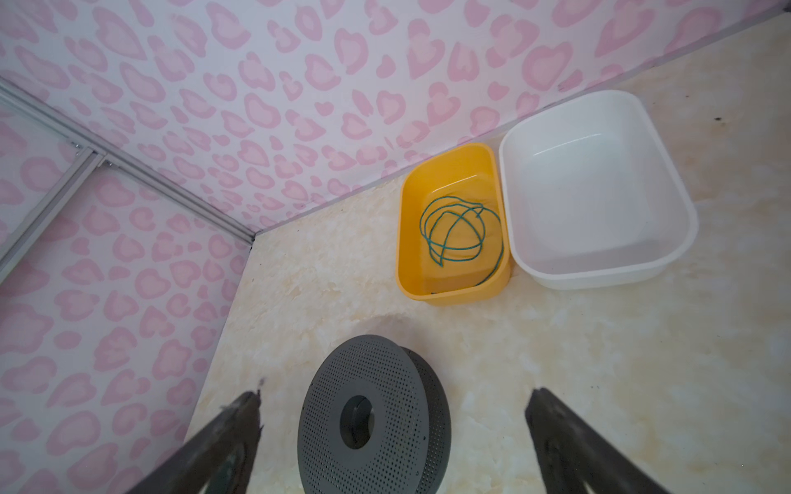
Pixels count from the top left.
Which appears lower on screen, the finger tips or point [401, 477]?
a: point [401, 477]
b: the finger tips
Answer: a
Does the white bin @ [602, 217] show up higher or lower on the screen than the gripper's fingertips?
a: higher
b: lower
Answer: a
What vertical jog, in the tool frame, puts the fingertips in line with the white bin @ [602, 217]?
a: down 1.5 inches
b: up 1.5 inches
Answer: a
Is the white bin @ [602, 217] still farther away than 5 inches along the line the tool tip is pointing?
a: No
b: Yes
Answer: b
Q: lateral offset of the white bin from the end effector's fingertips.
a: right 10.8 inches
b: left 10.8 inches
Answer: a
